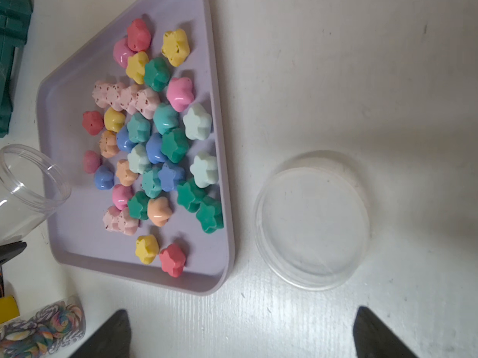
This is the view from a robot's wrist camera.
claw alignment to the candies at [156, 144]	Left: 0.067 m / up: 0.017 m
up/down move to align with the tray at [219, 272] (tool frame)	Down: 0.059 m
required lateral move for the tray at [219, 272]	Left
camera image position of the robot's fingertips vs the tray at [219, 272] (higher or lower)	Lower
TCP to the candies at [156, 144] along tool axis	0.140 m
